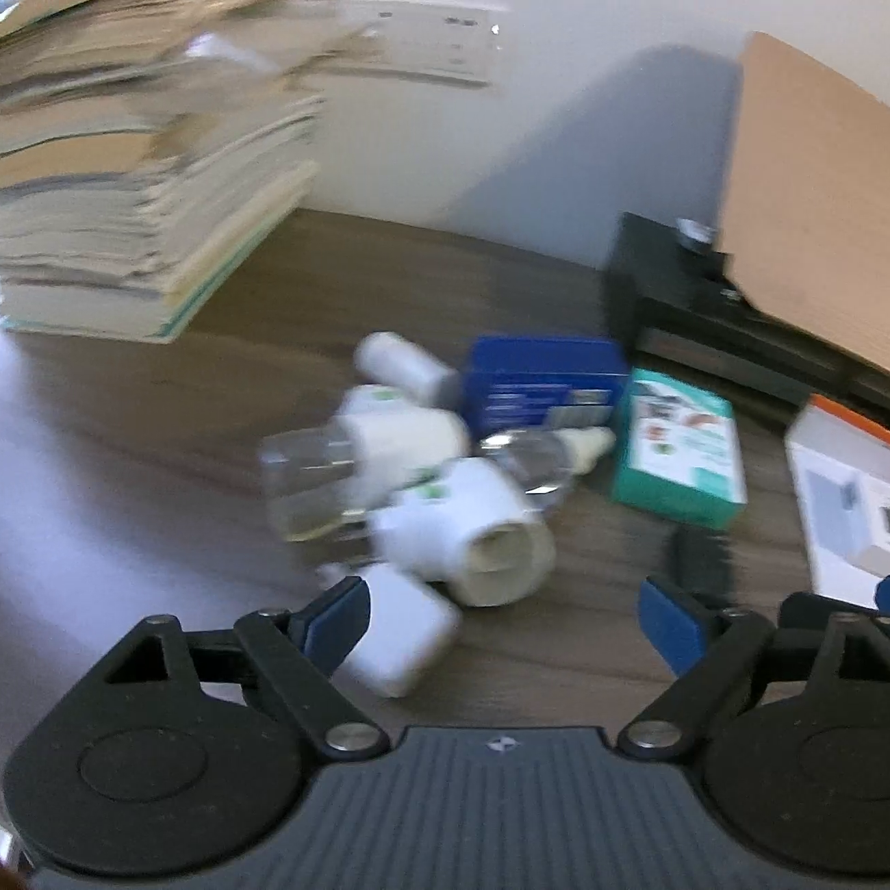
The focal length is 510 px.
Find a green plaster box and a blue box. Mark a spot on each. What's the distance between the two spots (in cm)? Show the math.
Green plaster box: pixel (680, 467), depth ~ 27.6 cm
Blue box: pixel (521, 381), depth ~ 26.3 cm
Difference in the image plane ~ 10.0 cm
Depth difference = 27.6 - 26.3 = 1.3 cm
Total distance = sqrt(difference in the image plane**2 + depth difference**2) = sqrt(10.0**2 + 1.3**2) = 10.1 cm
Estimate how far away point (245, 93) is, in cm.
17.3
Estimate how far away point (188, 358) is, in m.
0.293
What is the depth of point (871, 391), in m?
0.329
